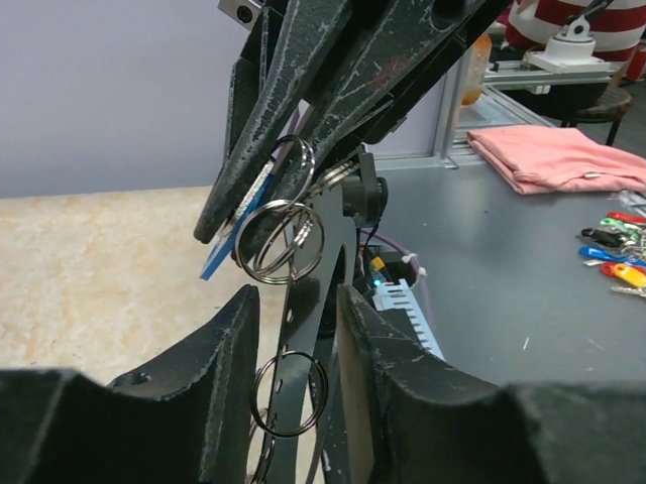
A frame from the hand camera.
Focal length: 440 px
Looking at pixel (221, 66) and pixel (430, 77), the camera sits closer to pixel (430, 77).
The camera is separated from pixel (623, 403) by 34 mm.
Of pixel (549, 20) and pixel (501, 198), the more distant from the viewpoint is pixel (549, 20).
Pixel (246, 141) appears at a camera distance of 105 mm.
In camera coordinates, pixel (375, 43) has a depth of 106 mm.
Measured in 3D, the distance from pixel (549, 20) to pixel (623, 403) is 1531 mm.
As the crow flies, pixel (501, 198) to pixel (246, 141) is 649 mm.
